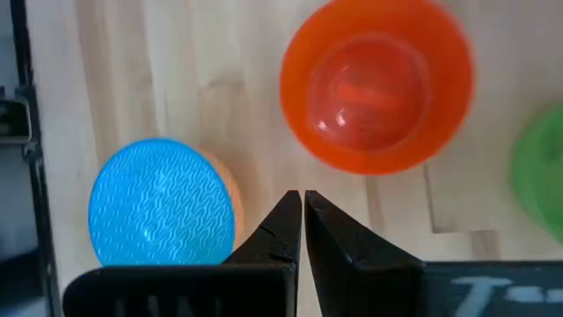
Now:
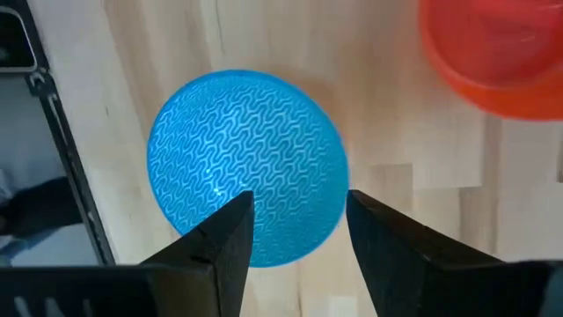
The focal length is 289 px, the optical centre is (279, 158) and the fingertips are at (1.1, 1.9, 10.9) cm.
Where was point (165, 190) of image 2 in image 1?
[101, 233]
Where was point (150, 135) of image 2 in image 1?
[94, 186]
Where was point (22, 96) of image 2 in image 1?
[15, 164]
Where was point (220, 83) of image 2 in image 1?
[151, 147]
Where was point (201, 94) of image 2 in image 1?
[136, 156]
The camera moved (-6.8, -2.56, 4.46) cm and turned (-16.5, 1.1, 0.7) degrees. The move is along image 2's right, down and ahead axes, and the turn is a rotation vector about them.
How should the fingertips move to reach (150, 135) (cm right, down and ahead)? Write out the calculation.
In image 1: (94, 186)
Lens distortion: small
With the camera's turn undone = (94, 186) rotated by (16.5, -1.1, -0.7) degrees = (83, 104)
Parallax in x = 83 - 150 = -67 px
Pixels from centre = 83 - 279 = -196 px
Depth = (focal length * move right - pixels from centre * move ahead) / parallax = (289 * (-6.8) - (-196) * 4.46) / (-67) = (-1965.2 - (-874.16)) / (-67) = -1091.04 / (-67) = 16.3 cm
Right of the camera = (x - centre x) * depth / focal length = (150 - 279) * 16.3 / 289 = -7.3 cm
Down from the camera = (y - centre y) * depth / focal length = (135 - 158) * 16.3 / 289 = -1.3 cm
From the fingertips = (right, down, depth) - fingertips = (-7.3, -1.3, 16.3) - (1.1, 1.9, 10.9) = (-8.4, -3.2, 5.4) cm
Between the fingers? no
